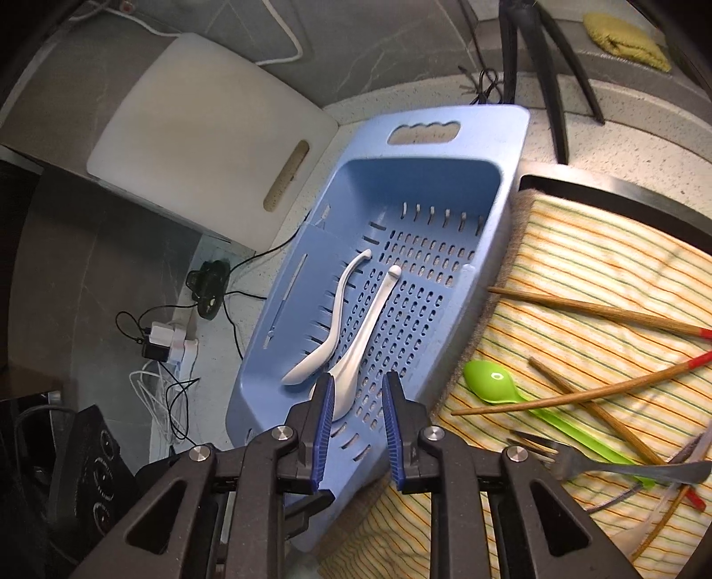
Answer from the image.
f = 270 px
Query: Which one is closer to the lens, the white cutting board at (208, 132) or the green spoon at (494, 383), in this image?
Result: The green spoon, by the look of it.
Query: What is the depth value of the larger spoon at (360, 352)?
Result: That's 24.2 cm.
Query: Let me know the depth of the spot at pixel (345, 442).
Result: Roughly 24.1 cm from the viewpoint.
Query: Say the depth of the spot at pixel (162, 173).
Result: About 28.7 cm from the camera.
Query: Which is more close to camera, the spot at pixel (247, 237) or the spot at pixel (544, 253)?
Result: The spot at pixel (544, 253) is in front.
Query: The spot at pixel (195, 140) is how far from the camera?
Result: The camera is 29.7 cm from the spot at pixel (195, 140).
Query: quick check: the spot at pixel (590, 316) or the spot at pixel (278, 85) closer to cam?
Result: Pretty sure it's the spot at pixel (590, 316).
Query: How distant is the larger spoon at (360, 352) from the green spoon at (494, 383)?
Result: approx 12.0 cm
